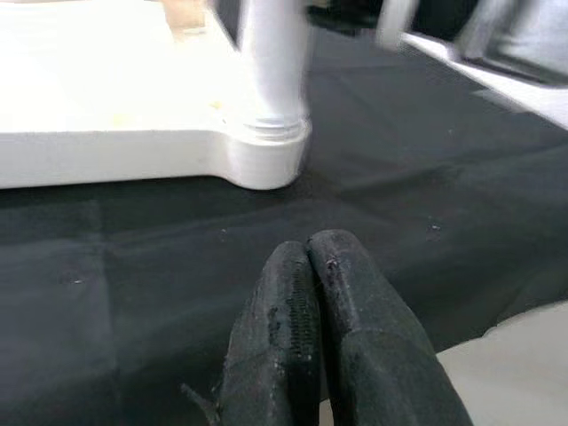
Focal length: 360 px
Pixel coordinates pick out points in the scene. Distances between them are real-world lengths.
Prompt: Say how far the point at (179, 145) is from the point at (502, 130).
Response: 324 mm

Prompt: In terms of distance from the camera, does the point at (469, 159) exceed the point at (469, 210)? Reply YES or NO.
Response: YES

Prompt: What's the depth of the point at (179, 145) in this frame?
Response: 223 mm

Prompt: For this image, determine the depth of the point at (295, 209).
Response: 228 mm

